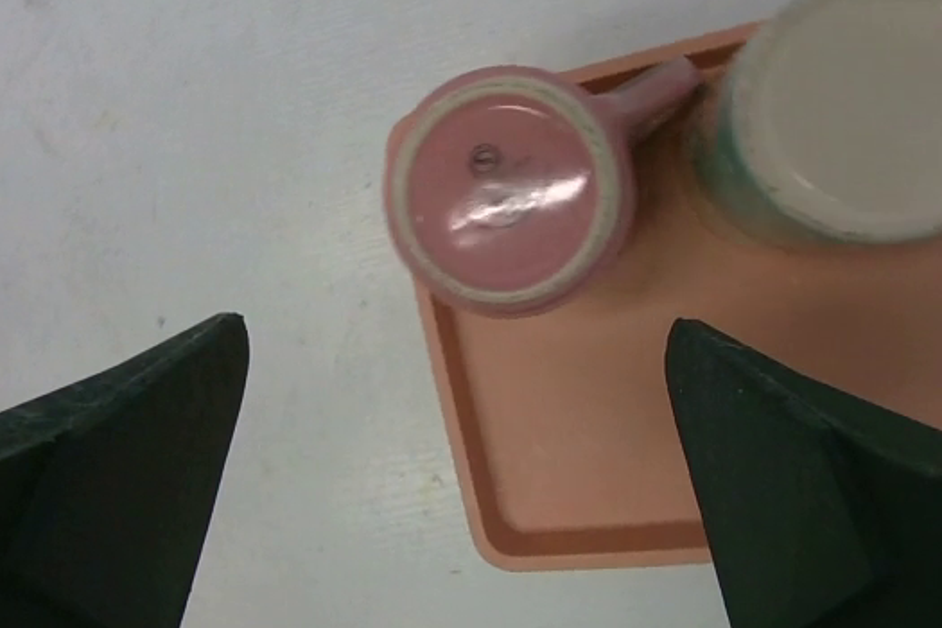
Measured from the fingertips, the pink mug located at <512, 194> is 4 in away.
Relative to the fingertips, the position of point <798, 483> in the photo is lower.
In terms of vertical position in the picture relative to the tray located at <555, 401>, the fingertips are further up.
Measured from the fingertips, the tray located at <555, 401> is 8 in away.
